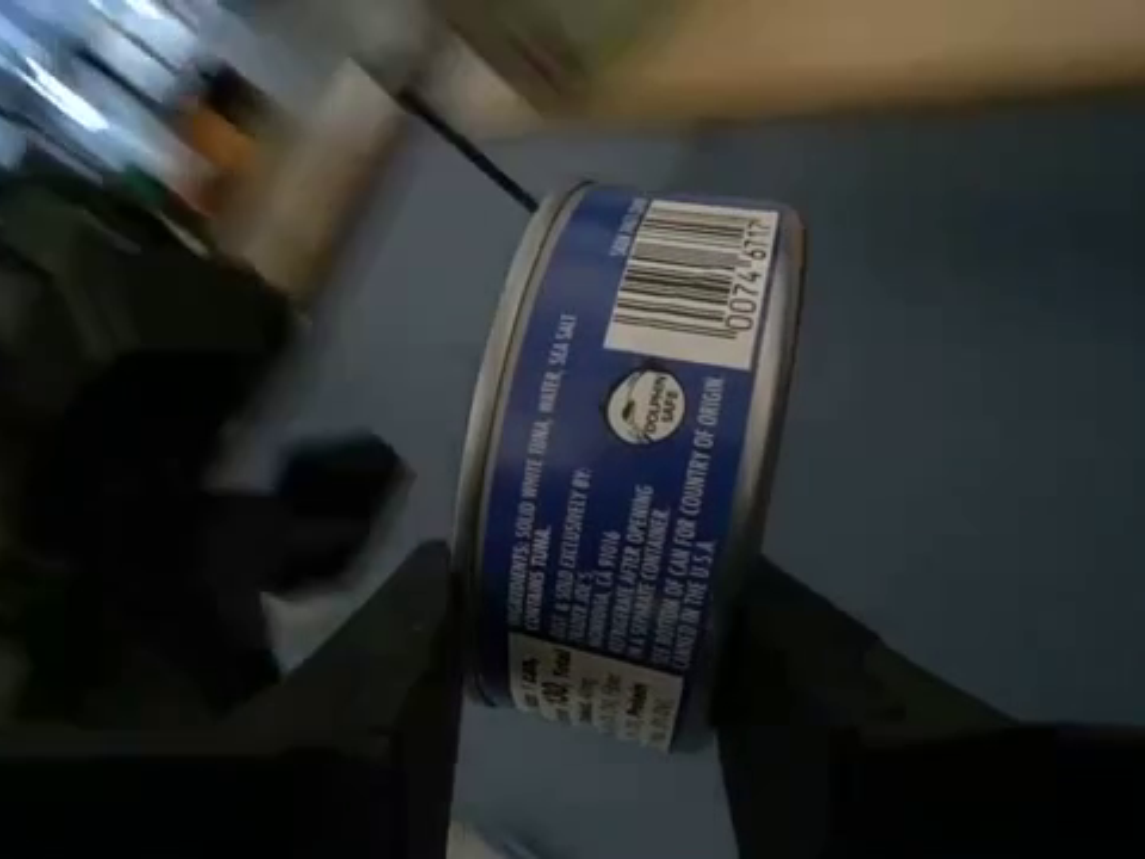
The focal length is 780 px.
Determine the physical width of the blue-labelled tin at (628, 516).
Answer: 3.7 cm
Guess the length of the blue-labelled tin at (628, 516).
Answer: 7.4 cm
What depth does the camera see the blue-labelled tin at (628, 516) at?
Answer: 9.3 cm
